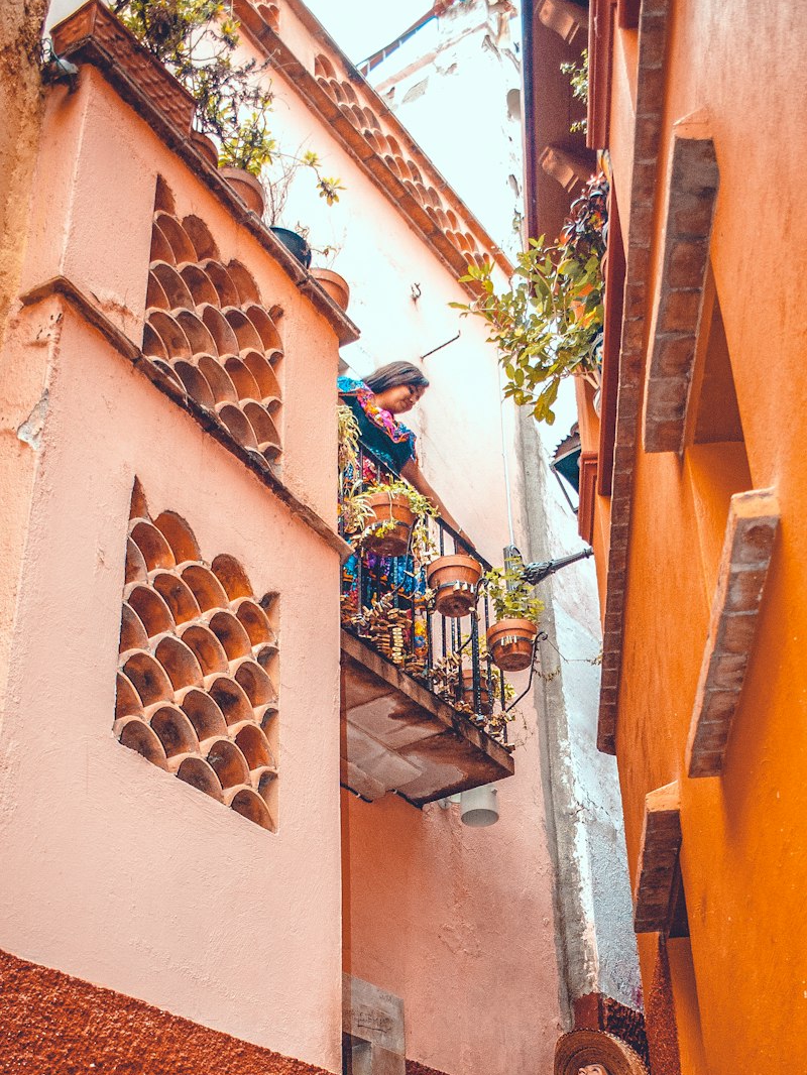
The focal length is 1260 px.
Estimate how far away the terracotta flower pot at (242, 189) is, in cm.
614.5
